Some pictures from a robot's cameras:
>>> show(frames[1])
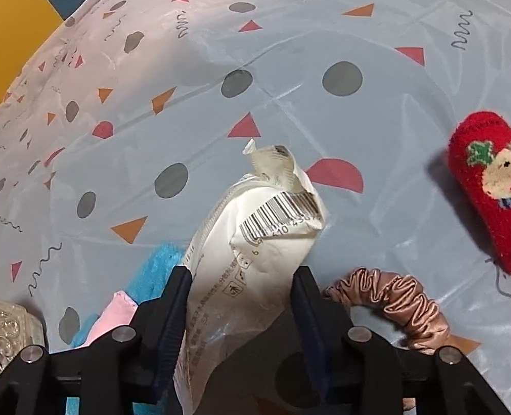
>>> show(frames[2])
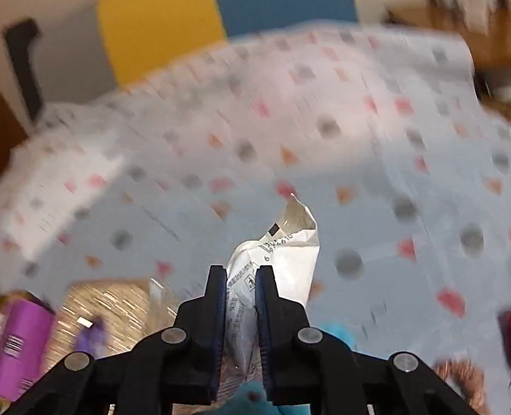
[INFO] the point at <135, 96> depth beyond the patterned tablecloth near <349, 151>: 41.4 cm.
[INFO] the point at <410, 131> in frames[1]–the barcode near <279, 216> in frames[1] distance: 13.3 cm.
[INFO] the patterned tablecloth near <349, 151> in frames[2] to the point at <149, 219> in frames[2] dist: 31.4 cm.
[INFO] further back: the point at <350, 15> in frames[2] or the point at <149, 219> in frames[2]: The point at <350, 15> in frames[2].
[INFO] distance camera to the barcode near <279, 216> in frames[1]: 9.8 cm.
